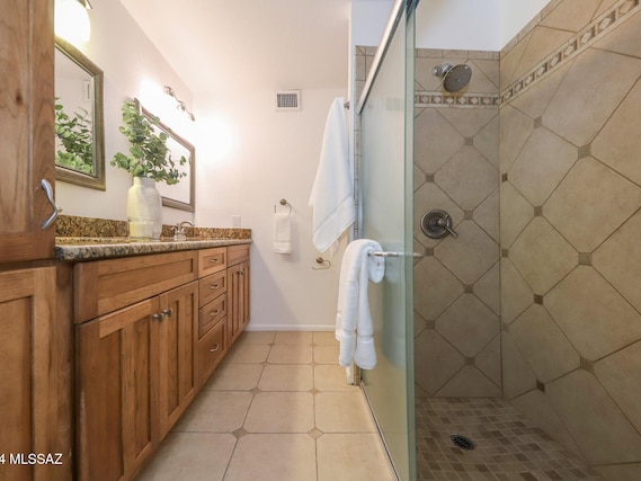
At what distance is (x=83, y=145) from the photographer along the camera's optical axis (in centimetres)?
119

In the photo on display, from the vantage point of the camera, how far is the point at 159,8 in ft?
4.73

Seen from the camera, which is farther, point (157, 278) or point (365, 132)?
point (365, 132)

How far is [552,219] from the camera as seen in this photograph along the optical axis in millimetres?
1004

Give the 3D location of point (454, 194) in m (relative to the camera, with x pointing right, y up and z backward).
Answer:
(0.73, 0.25, -1.27)

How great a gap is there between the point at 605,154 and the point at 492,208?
461mm

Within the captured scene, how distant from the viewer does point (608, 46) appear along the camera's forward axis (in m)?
0.82

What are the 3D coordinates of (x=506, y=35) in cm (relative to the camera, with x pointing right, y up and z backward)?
(99, 108, -124)

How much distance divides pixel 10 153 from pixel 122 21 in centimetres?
160

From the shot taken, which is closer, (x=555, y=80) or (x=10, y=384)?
(x=10, y=384)

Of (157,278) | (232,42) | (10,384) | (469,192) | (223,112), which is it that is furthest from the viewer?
(223,112)

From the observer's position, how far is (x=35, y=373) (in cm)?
50

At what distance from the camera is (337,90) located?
2172mm

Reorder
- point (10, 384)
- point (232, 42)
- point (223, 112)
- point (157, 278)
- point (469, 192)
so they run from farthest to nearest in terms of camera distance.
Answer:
point (223, 112), point (232, 42), point (469, 192), point (157, 278), point (10, 384)

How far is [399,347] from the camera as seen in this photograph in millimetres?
811

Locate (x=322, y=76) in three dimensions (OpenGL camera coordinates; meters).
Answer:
(0.03, 1.40, -2.03)

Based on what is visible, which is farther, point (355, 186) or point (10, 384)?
point (355, 186)

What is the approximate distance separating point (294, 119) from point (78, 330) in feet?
6.95

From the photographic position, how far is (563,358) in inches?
37.5

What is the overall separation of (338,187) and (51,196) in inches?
42.1

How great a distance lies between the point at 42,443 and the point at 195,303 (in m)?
0.65

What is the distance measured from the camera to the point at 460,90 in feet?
4.15

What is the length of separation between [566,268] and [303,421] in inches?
51.8
